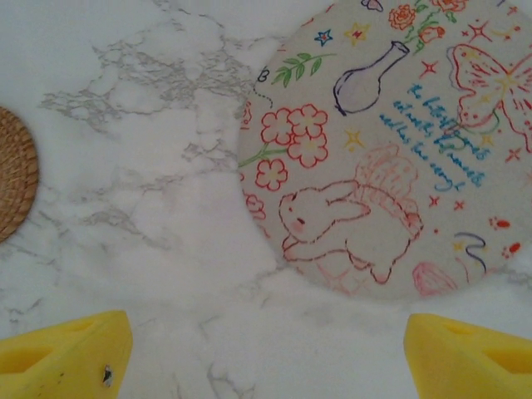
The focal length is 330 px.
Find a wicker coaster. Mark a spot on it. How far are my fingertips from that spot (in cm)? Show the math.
Where the fingertips would meet: at (267, 328), depth ≈ 9.3 cm
Wicker coaster: at (19, 168), depth ≈ 22.5 cm
Forward = object depth - fingertip depth = 22.5 - 9.3 = 13.2 cm
Right of the fingertips ≈ -17.2 cm
Down from the fingertips ≈ -6.0 cm
Straight-line distance = sqrt(forward^2 + right^2 + down^2) = sqrt(13.2^2 + (-17.2)^2 + (-6.0)^2) = 22.5 cm
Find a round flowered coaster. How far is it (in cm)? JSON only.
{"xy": [385, 151], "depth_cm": 18.2}
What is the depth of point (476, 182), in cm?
17.2
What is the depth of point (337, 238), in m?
0.184
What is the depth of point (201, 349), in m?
0.198
